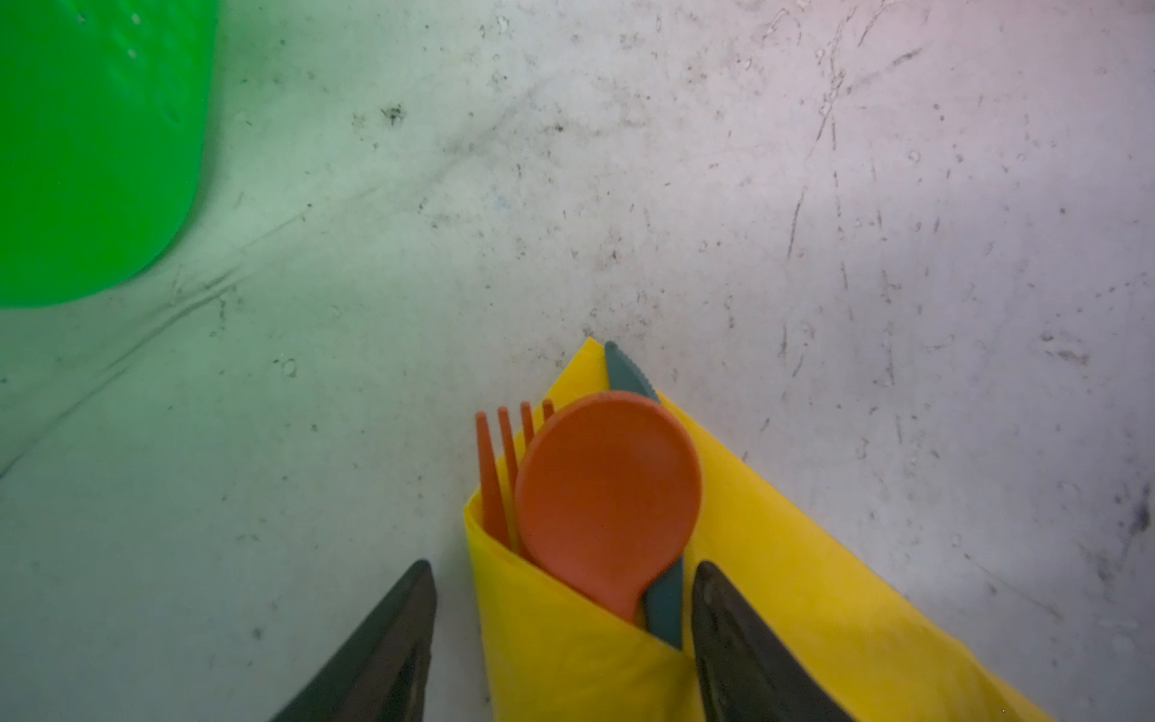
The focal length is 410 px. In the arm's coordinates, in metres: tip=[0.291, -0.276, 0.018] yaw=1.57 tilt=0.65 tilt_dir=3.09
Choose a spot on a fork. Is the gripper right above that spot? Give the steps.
Fork: at (492, 502)
Where the gripper would land: (563, 590)
Offset right in the picture ~ -0.017 m
Offset up in the picture ~ 0.018 m
Picture right, in the arm's axes = (cos(yaw), sin(yaw)) = (cos(1.57), sin(1.57)) = (0.001, 1.000)
Picture up, in the arm's axes = (-sin(yaw), cos(yaw)) = (-1.000, 0.001)
Move = offset right * picture right + offset up * picture up = -0.017 * (0.001, 1.000) + 0.018 * (-1.000, 0.001) = (-0.018, -0.017) m
Target = tip + move = (0.291, -0.276) + (-0.018, -0.017) = (0.273, -0.293) m
Length of the move = sqrt((-0.018)**2 + (-0.017)**2) = 0.025 m
Lined up (within 0.02 m)? 0.025 >= 0.02, so no
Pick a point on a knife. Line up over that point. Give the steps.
Knife: at (624, 369)
Where the gripper would land: (563, 590)
Offset right in the picture ~ 0.015 m
Offset up in the picture ~ 0.048 m
Picture right, in the arm's axes = (cos(yaw), sin(yaw)) = (cos(1.57), sin(1.57)) = (0.001, 1.000)
Picture up, in the arm's axes = (-sin(yaw), cos(yaw)) = (-1.000, 0.001)
Move = offset right * picture right + offset up * picture up = 0.015 * (0.001, 1.000) + 0.048 * (-1.000, 0.001) = (-0.048, 0.015) m
Target = tip + move = (0.291, -0.276) + (-0.048, 0.015) = (0.243, -0.261) m
Length of the move = sqrt((-0.048)**2 + 0.015**2) = 0.050 m
Lined up before the move (within 0.02 m)? 0.050 >= 0.02, so no
